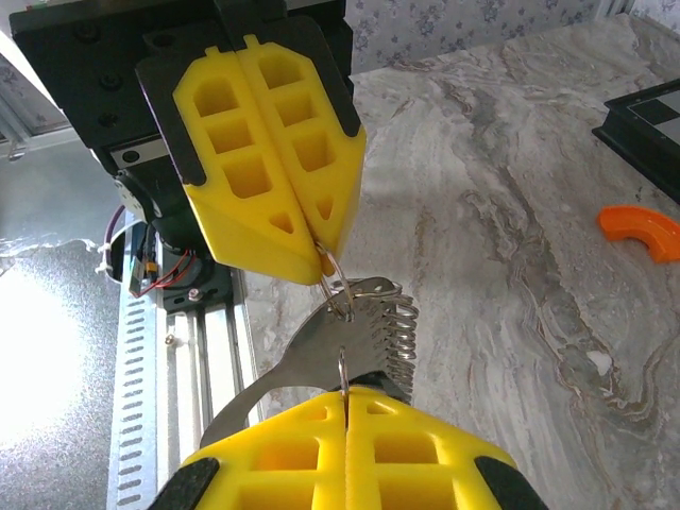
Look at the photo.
Give the depth of the spot at pixel (500, 56) relative to the camera. Reply in plain English.
I'd estimate 65.2 centimeters.
Compared to the spot at pixel (50, 361), how much farther from the lens is the spot at pixel (559, 26)? Reply in plain English.
Roughly 35.3 centimeters farther from the camera.
Which of these two is further from the camera: the spot at pixel (617, 338), the spot at pixel (67, 130)? Reply in plain English.
The spot at pixel (67, 130), it's more distant.
Estimate depth: the spot at pixel (462, 30). Reply in plain English.
That's 71.2 centimeters.
